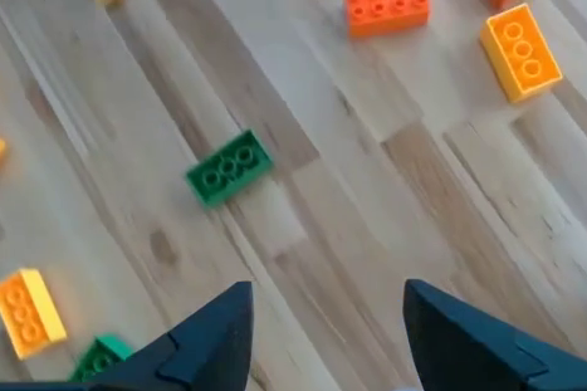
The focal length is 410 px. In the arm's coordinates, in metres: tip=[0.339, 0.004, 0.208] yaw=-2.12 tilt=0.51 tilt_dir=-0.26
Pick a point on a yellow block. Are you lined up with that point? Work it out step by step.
Yellow block: at (23, 297)
Going straight down, the gripper lands at: (352, 284)
Error right in the picture ≈ -0.265 m
Error up in the picture ≈ -0.011 m
Picture right, in the arm's axes = (cos(yaw), sin(yaw)) = (cos(-2.12), sin(-2.12)) = (-0.522, -0.853)
Picture up, in the arm's axes = (-sin(yaw), cos(yaw)) = (0.853, -0.522)
Move = error right × picture right + error up × picture up = -0.265 × (-0.522, -0.853) + (-0.011) × (0.853, -0.522) = (0.129, 0.232) m
Target = tip + move = (0.339, 0.004) + (0.129, 0.232) = (0.468, 0.236) m
Distance to move = √(0.129² + 0.232²) = 0.265 m
Lined up (within 0.02 m)? 0.265 ≥ 0.02, so no
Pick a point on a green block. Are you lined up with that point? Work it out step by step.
Green block: at (218, 177)
Going straight down, the gripper lands at: (352, 284)
Error right in the picture ≈ -0.102 m
Error up in the picture ≈ 0.083 m
Picture right, in the arm's axes = (cos(yaw), sin(yaw)) = (cos(-2.12), sin(-2.12)) = (-0.522, -0.853)
Picture up, in the arm's axes = (-sin(yaw), cos(yaw)) = (0.853, -0.522)
Move = error right × picture right + error up × picture up = -0.102 × (-0.522, -0.853) + 0.083 × (0.853, -0.522) = (0.124, 0.044) m
Target = tip + move = (0.339, 0.004) + (0.124, 0.044) = (0.463, 0.048) m
Distance to move = √(0.124² + 0.044²) = 0.132 m
Lined up (within 0.02 m)? 0.132 ≥ 0.02, so no
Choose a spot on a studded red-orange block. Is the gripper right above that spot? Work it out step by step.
Studded red-orange block: at (396, 20)
Going straight down, the gripper lands at: (352, 284)
Error right in the picture ≈ 0.039 m
Error up in the picture ≈ 0.208 m
Picture right, in the arm's axes = (cos(yaw), sin(yaw)) = (cos(-2.12), sin(-2.12)) = (-0.522, -0.853)
Picture up, in the arm's axes = (-sin(yaw), cos(yaw)) = (0.853, -0.522)
Move = error right × picture right + error up × picture up = 0.039 × (-0.522, -0.853) + 0.208 × (0.853, -0.522) = (0.157, -0.142) m
Target = tip + move = (0.339, 0.004) + (0.157, -0.142) = (0.496, -0.138) m
Distance to move = √(0.157² + (-0.142)²) = 0.212 m
Lined up (within 0.02 m)? 0.212 ≥ 0.02, so no
